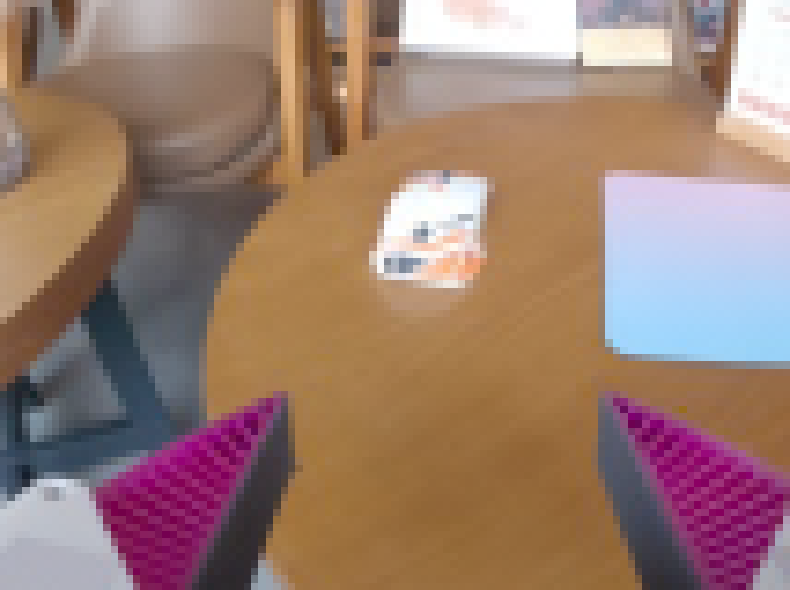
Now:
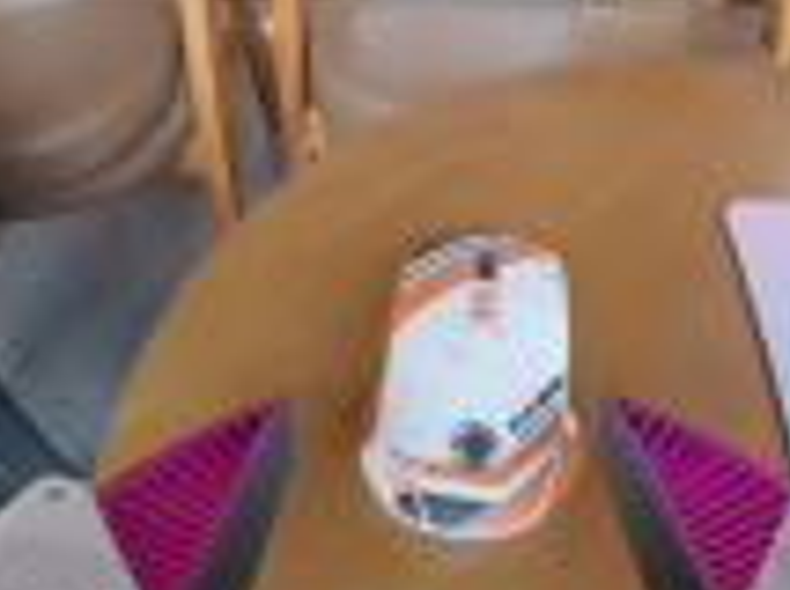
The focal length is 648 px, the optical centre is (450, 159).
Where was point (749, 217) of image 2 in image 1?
[622, 185]
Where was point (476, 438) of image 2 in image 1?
[423, 231]
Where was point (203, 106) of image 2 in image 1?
[289, 135]
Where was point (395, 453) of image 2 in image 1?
[386, 241]
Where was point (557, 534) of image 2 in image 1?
[463, 296]
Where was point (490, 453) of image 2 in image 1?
[428, 238]
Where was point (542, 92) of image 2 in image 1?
[511, 114]
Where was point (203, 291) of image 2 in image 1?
[297, 195]
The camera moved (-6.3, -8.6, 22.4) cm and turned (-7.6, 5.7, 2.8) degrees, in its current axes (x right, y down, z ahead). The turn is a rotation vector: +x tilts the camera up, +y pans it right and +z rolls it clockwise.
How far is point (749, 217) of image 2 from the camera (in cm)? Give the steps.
Same point in image 1: (622, 185)
Lens distortion: too large to triangulate
Depth ≈ 29.8 cm
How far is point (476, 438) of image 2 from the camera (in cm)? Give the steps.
Same point in image 1: (423, 231)
Lens distortion: too large to triangulate
Depth ≈ 17.1 cm
